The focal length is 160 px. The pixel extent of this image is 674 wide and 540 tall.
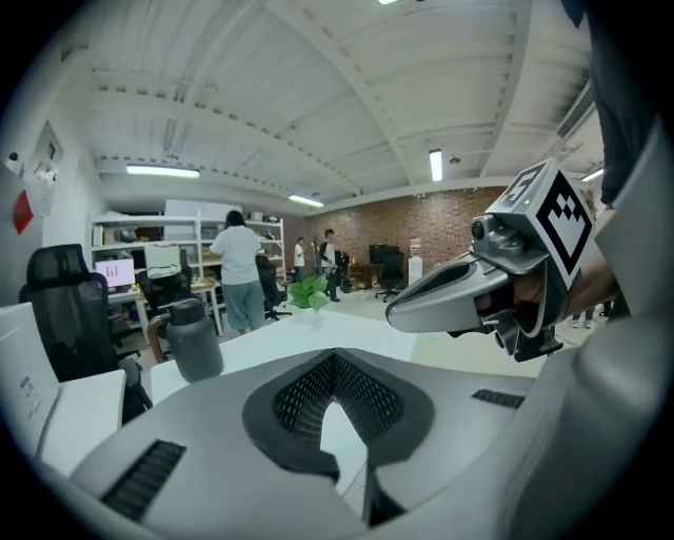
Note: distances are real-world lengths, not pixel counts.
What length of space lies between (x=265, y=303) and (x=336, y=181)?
3029 millimetres

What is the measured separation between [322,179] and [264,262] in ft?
8.812

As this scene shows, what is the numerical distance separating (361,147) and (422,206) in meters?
2.183

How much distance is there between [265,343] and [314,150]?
3.046 meters

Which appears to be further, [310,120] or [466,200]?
[466,200]

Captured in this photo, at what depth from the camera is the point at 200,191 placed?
101.27 inches

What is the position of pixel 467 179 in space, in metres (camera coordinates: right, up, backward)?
(3.093, 2.026, -2.806)

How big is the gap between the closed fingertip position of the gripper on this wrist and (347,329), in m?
0.561

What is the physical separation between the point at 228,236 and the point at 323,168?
2.559 metres

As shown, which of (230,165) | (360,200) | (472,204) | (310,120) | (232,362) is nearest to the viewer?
(232,362)

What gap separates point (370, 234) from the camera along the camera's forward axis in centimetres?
436.6

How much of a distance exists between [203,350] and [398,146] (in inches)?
123.09

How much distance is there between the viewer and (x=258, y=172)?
2961mm

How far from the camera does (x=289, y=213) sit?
4.682 metres

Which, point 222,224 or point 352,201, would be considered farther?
point 352,201

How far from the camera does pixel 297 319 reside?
0.760 m

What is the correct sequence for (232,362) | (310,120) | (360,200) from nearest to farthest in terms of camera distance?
(232,362) → (310,120) → (360,200)

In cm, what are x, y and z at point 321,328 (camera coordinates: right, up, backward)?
(-5.4, -26.4, -65.1)

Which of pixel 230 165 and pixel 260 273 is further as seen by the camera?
pixel 230 165

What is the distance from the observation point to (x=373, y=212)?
426.0cm

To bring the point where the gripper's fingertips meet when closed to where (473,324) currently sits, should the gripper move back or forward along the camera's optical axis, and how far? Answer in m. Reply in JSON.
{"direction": "back", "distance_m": 0.024}

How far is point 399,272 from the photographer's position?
3.482 metres

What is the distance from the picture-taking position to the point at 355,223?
14.952 ft

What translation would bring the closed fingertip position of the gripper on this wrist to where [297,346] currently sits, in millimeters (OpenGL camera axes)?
(-138, -228, -407)

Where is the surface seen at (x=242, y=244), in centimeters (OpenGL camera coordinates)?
(-84.9, 20.7, -135.1)

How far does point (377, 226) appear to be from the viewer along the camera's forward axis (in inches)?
166.80

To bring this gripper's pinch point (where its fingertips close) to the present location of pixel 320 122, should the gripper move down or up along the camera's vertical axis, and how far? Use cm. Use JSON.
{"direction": "up", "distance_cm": 208.7}
